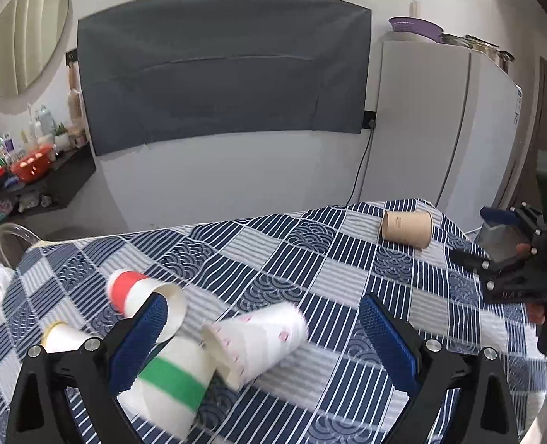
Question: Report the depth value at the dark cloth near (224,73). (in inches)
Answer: 28.1 in

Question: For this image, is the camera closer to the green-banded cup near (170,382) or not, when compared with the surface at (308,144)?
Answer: yes

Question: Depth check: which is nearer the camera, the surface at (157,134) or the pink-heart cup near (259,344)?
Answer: the pink-heart cup near (259,344)

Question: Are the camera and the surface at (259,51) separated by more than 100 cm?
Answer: no

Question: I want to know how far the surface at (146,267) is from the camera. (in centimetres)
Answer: 32.1 cm

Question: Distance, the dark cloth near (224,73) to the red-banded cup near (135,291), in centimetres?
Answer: 78.4 cm

